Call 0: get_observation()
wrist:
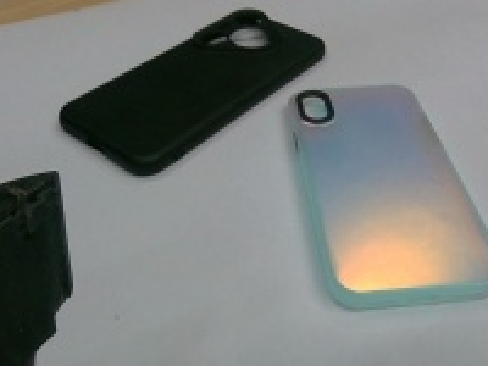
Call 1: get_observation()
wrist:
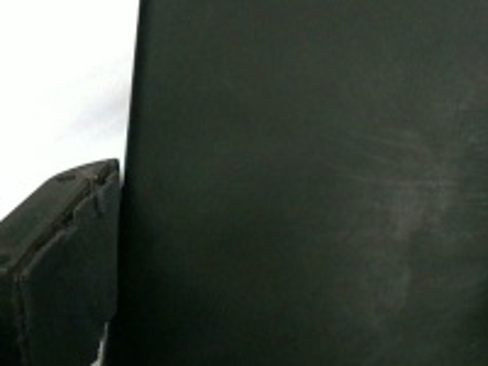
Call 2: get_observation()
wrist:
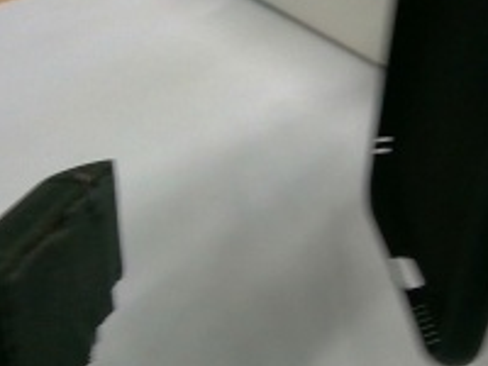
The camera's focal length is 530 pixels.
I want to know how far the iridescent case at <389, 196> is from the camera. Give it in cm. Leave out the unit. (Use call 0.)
24.4
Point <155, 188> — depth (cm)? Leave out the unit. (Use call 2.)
26.7
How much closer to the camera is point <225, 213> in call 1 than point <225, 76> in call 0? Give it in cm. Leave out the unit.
23.3
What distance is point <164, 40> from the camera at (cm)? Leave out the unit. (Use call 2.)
36.4
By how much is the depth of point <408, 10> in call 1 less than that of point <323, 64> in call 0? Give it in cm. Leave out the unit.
25.4
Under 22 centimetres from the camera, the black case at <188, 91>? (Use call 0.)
no
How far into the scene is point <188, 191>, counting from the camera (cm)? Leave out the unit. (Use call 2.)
26.6
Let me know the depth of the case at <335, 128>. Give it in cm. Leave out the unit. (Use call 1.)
8.8
